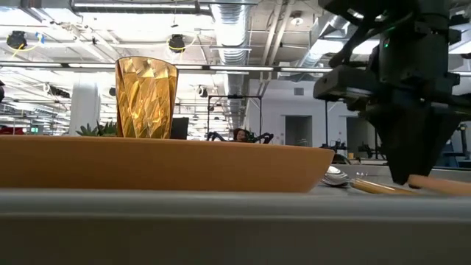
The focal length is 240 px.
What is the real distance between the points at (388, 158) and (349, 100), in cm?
9.1
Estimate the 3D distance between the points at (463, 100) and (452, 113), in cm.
3.4
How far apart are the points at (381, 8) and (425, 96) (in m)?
0.094
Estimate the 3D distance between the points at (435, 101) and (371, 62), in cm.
7.2
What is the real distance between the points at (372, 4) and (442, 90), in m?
0.105
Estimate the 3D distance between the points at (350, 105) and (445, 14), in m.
0.119
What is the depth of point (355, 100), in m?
0.293
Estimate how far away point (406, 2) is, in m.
0.229
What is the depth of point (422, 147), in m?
0.227
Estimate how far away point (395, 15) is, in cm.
23.5
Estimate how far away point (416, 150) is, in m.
0.233
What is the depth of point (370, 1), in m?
0.214
